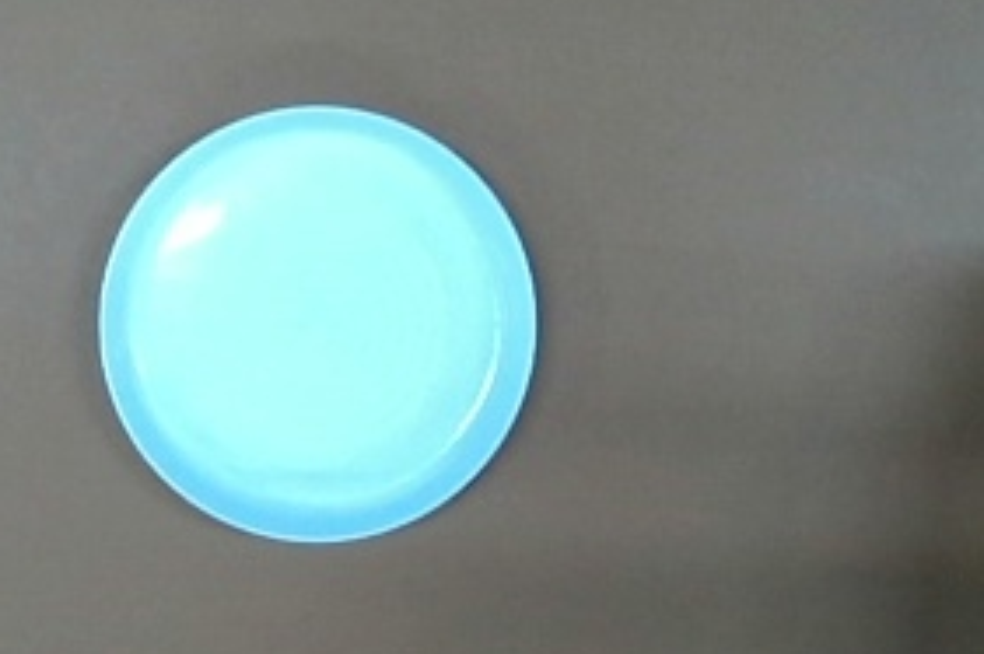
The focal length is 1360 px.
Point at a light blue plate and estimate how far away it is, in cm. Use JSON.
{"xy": [320, 288], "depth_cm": 59.0}
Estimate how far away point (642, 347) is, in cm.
59.8
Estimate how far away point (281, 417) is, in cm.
59.4
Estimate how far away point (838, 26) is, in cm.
58.8
